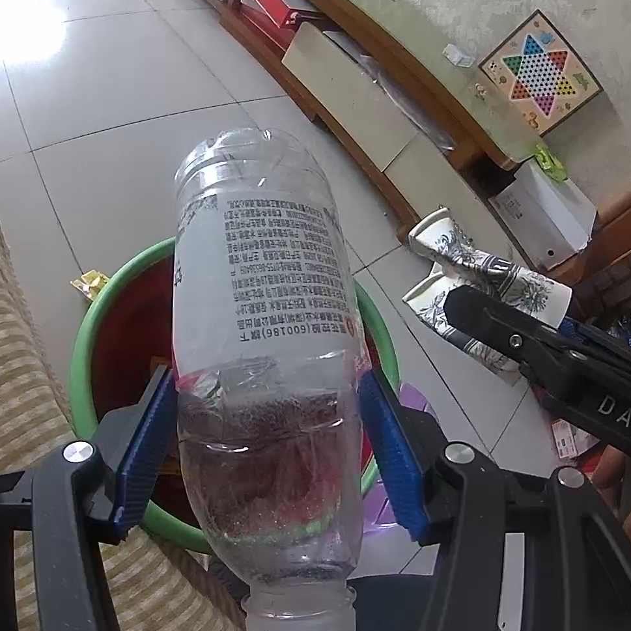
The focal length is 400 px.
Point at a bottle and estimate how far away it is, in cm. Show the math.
Location: (263, 333)
Edges: (178, 400), (356, 392)
Span in the image = √((356 - 178)² + (400 - 392)²) = 178 px
True span ≈ 4.4 cm
Distance from the camera = focal length · true span / span in the image = 400 · 4.4 / 178 = 9.9 cm
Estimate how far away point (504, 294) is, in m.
0.14
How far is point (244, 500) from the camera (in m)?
0.09
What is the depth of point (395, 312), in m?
0.93
